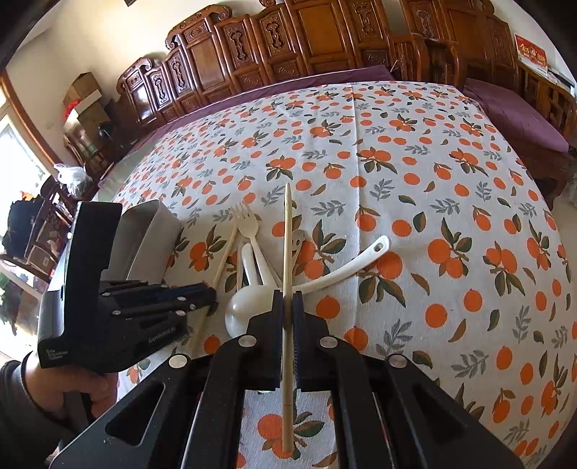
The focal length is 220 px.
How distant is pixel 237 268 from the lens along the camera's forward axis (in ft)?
0.789

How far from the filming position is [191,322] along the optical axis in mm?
220

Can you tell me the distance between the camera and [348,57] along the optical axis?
809 millimetres

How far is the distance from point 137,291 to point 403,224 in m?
0.269

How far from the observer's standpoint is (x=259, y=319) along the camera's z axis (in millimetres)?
96

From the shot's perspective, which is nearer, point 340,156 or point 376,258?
point 376,258

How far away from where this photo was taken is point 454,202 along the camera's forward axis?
19.9 cm

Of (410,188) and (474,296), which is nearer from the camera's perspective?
(474,296)

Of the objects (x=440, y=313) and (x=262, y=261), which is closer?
(x=440, y=313)

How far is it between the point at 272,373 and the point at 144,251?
0.825ft

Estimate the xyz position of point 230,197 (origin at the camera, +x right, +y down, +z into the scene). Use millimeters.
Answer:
(-84, -68, 316)

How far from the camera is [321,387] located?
0.066m

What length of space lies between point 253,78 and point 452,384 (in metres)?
1.436

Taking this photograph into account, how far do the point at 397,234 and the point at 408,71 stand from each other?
2.550 feet

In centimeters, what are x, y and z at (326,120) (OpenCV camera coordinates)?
(7.3, -22.9, 36.5)

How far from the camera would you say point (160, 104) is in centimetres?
124.4

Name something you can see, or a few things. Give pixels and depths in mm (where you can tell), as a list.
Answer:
- orange-print cloth [432, 216]: 200 mm
- purple-cushioned bench [515, 115]

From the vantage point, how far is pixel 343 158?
11.41 inches
